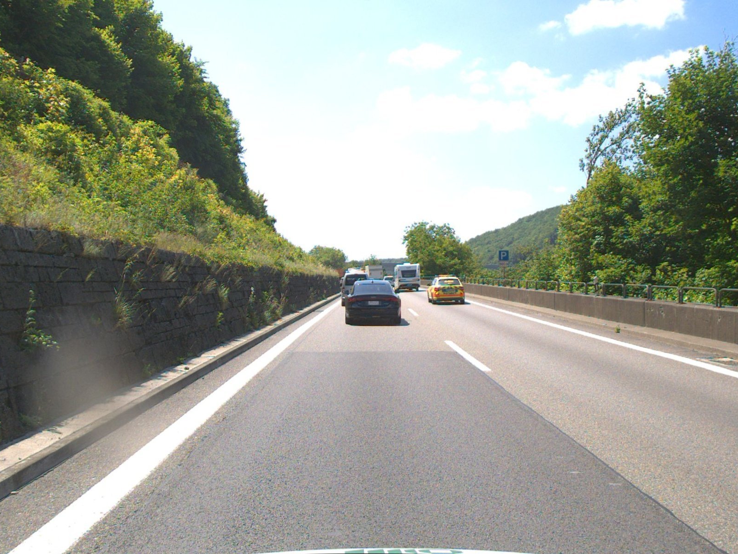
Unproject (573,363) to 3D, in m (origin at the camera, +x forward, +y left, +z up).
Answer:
(13.56, -3.70, -1.49)

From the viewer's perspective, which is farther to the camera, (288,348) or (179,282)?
(288,348)

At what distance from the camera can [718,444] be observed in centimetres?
709

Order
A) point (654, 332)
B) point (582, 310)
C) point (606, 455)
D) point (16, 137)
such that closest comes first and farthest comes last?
point (606, 455), point (16, 137), point (654, 332), point (582, 310)

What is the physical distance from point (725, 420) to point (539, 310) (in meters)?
22.3

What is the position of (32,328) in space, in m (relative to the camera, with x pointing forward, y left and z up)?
(7.28, 3.30, -0.48)

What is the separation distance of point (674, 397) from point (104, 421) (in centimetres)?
700

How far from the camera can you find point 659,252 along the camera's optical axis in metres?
34.5

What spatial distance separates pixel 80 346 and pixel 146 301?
10.8ft

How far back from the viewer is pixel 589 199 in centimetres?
3831

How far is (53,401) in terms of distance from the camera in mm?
7329

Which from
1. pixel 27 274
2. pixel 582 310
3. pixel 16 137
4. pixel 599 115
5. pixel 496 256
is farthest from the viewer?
pixel 599 115

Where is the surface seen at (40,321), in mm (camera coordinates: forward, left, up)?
(7600, 3363, -431)

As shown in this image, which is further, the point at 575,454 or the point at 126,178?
the point at 126,178

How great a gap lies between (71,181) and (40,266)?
6424mm

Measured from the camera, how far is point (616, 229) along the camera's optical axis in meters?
35.1

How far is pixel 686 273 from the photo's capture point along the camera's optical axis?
96.7 feet

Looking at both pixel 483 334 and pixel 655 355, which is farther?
pixel 483 334

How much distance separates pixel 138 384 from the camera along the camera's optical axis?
978cm

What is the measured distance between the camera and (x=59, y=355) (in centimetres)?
774

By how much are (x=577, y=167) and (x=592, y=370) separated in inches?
1536

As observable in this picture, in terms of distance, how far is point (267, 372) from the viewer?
12.2 m

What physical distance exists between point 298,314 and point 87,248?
65.3ft
